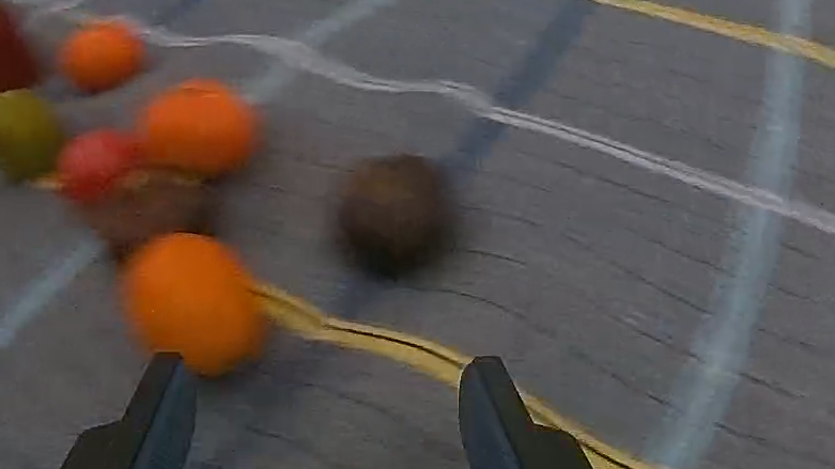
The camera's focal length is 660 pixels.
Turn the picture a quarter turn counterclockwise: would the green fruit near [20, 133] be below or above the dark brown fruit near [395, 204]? Below
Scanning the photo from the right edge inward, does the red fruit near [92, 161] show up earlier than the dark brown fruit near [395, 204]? No
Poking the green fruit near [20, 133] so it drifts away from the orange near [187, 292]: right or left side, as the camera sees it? Right
